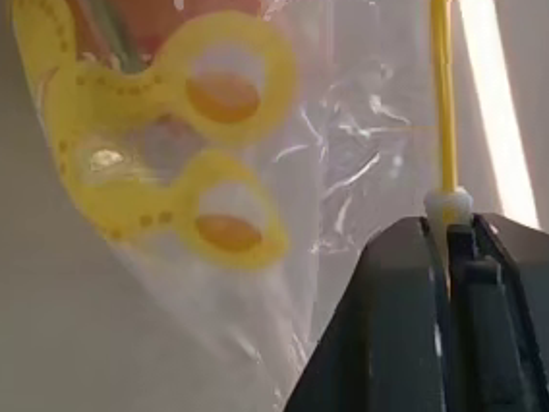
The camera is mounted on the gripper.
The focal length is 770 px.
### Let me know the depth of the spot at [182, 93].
0.124 meters

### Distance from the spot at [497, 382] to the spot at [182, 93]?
0.076 meters

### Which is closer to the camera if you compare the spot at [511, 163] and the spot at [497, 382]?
the spot at [497, 382]

